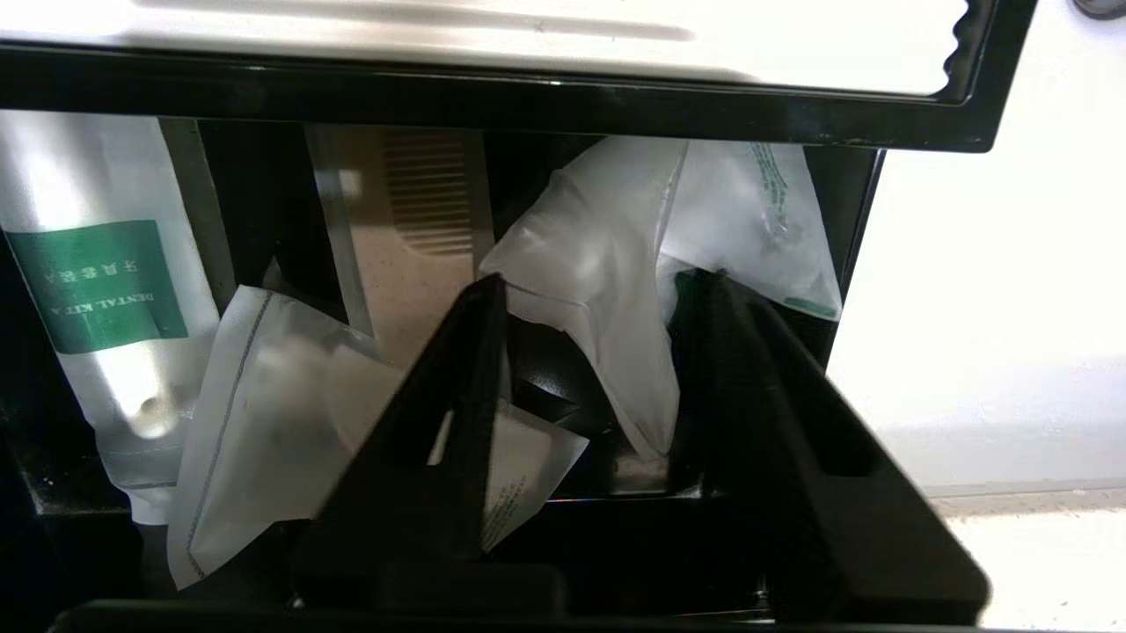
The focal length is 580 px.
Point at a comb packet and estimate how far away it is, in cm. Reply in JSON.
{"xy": [413, 229], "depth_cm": 13.5}
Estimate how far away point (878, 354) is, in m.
0.207
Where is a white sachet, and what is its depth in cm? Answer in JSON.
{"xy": [588, 298], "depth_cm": 13.7}
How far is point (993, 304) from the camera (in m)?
0.206
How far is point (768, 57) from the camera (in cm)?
8.8
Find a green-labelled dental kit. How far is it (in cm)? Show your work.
Location: (106, 290)
Edge pixels: (44, 327), (208, 280)
Apparent size = √((208 - 44)² + (327 - 280)²) = 171 px
Physical size ≈ 3.6 cm
Distance from the camera = focal length × physical size / apparent size = 580 × 3.6 / 171 = 12.2 cm
